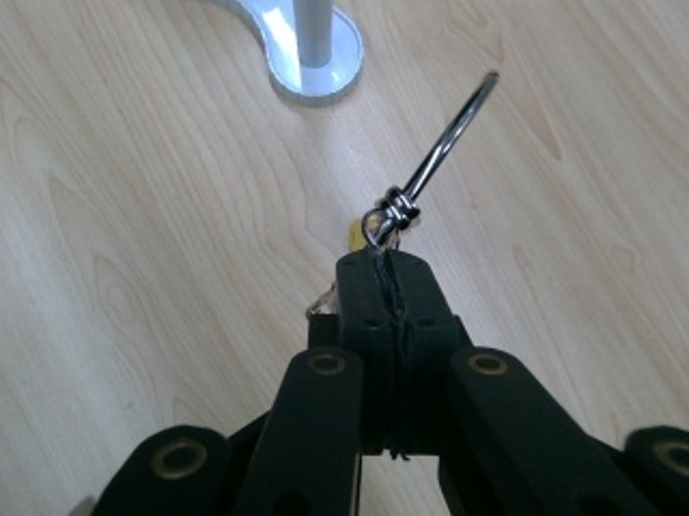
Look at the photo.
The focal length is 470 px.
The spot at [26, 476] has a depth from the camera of 10.4in.
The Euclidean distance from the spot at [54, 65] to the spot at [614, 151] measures 13.8in.
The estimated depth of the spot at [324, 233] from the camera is 11.1in.
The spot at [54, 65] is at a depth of 11.1in.
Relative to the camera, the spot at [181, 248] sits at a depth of 10.9in.
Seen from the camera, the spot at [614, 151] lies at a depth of 11.6in.
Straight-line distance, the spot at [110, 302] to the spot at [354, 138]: 6.9in.
